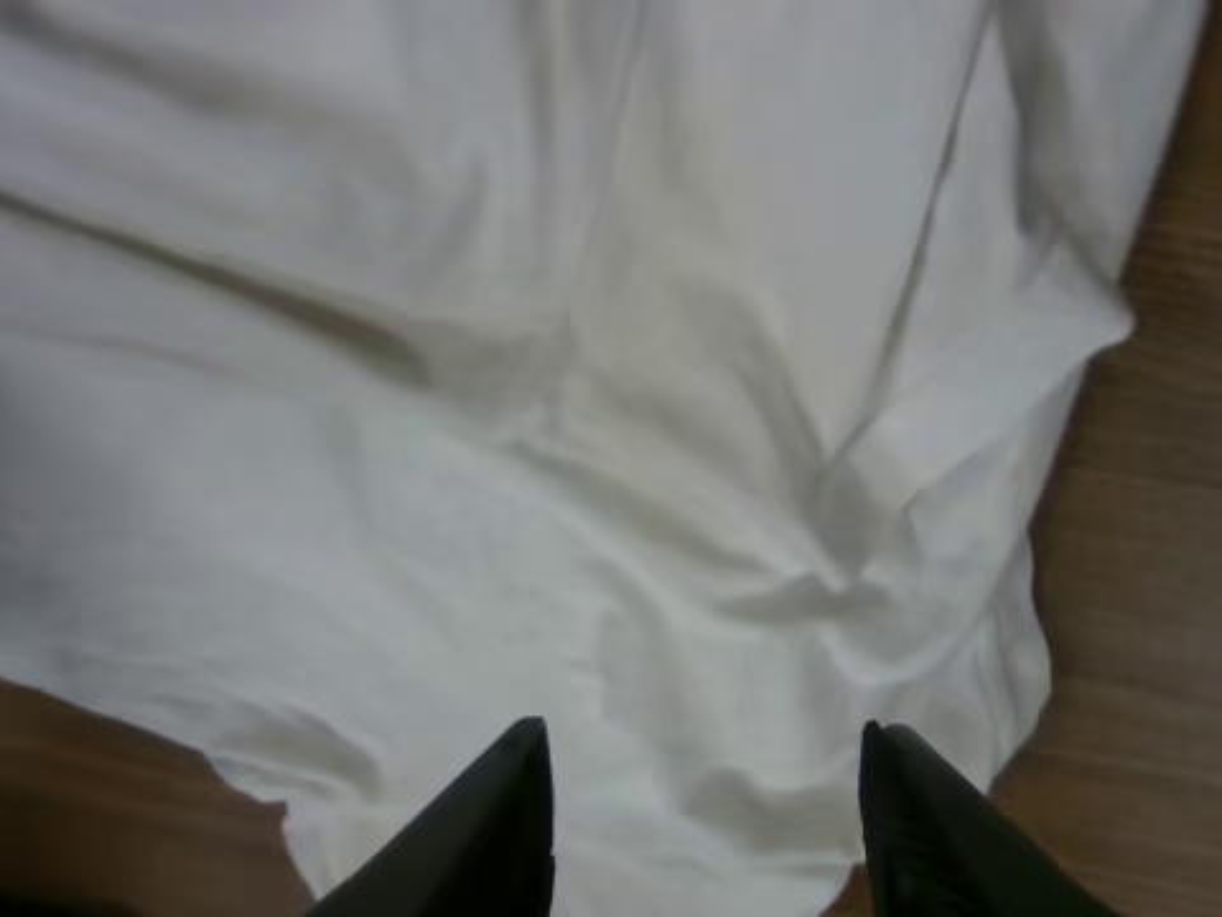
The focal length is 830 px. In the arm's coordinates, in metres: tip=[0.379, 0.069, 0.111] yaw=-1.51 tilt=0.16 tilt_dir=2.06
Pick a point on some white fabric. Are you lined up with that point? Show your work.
White fabric: at (505, 342)
Spot straight below the gripper: (804, 356)
Error right in the picture ≈ -0.079 m
Error up in the picture ≈ -0.001 m
Picture right, in the arm's axes = (cos(yaw), sin(yaw)) = (cos(-1.51), sin(-1.51)) = (0.061, -0.998)
Picture up, in the arm's axes = (-sin(yaw), cos(yaw)) = (0.998, 0.061)
Move = error right × picture right + error up × picture up = -0.079 × (0.061, -0.998) + (-0.001) × (0.998, 0.061) = (-0.006, 0.079) m
Target = tip + move = (0.379, 0.069) + (-0.006, 0.079) = (0.373, 0.148) m
Length of the move = √((-0.006)² + 0.079²) = 0.079 m
Lined up (within 0.02 m)? 0.079 ≥ 0.02, so no
